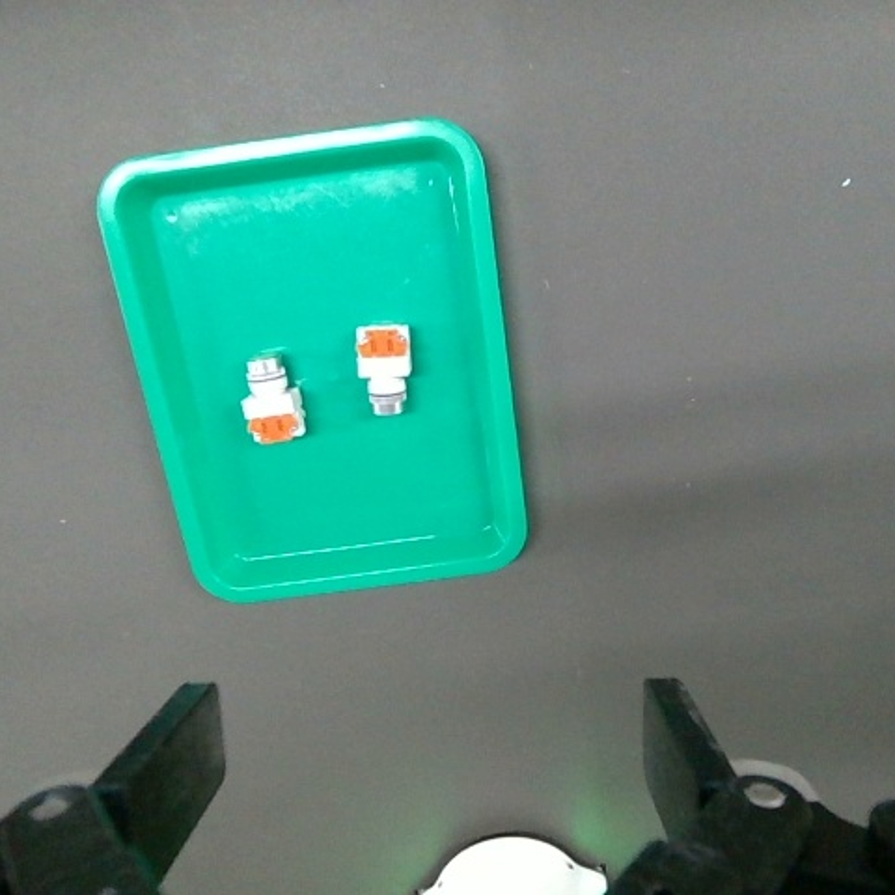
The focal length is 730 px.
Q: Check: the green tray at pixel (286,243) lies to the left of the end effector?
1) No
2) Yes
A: 2
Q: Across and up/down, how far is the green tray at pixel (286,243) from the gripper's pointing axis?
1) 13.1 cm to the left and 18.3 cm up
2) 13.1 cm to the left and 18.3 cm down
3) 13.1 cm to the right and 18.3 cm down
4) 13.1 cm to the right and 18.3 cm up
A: 1
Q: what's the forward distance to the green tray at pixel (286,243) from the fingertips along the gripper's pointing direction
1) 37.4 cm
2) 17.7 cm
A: 1
